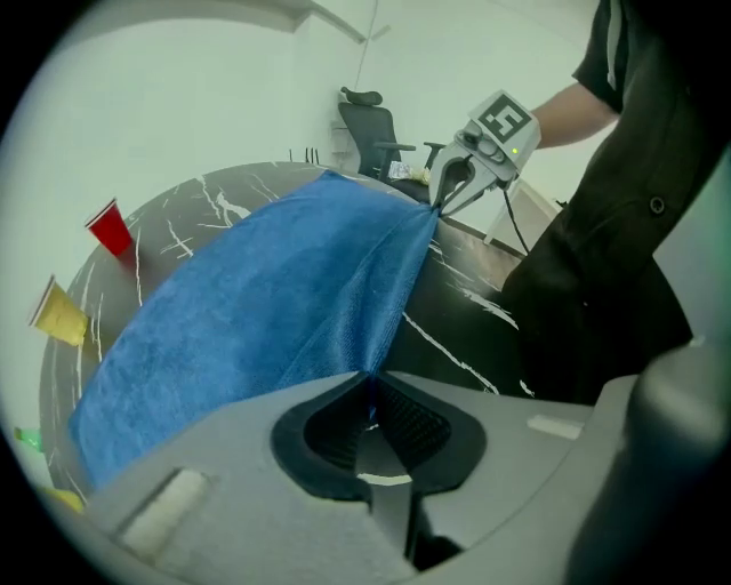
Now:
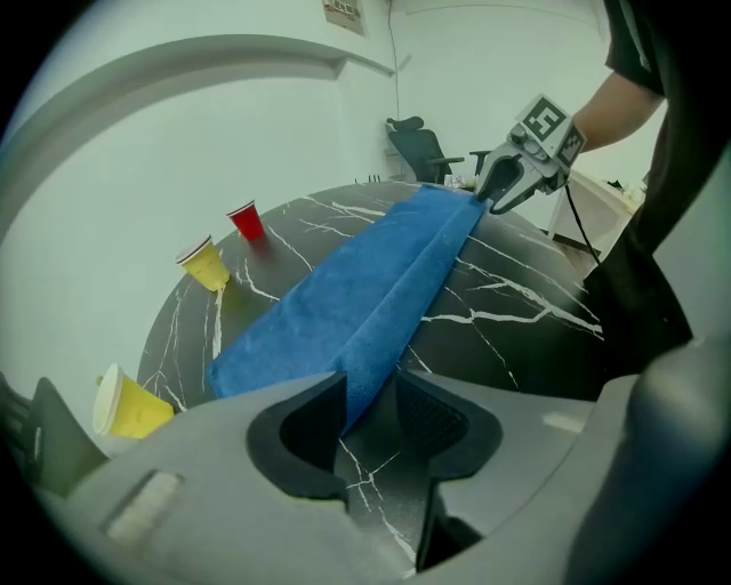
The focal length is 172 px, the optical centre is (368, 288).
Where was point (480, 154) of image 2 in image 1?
[434, 146]
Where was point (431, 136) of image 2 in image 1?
[386, 116]
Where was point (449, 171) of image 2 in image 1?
[398, 158]
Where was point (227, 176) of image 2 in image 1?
out of view
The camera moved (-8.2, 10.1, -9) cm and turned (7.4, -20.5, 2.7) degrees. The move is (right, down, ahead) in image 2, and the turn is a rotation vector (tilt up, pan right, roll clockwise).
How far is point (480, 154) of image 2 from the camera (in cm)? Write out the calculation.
In image 1: (434, 146)
Lens distortion: too large to triangulate
Depth by eye: about 102.4 cm
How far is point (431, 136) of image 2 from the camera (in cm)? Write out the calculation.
In image 1: (386, 116)
Lens distortion: too large to triangulate
Depth by eye: about 117.8 cm
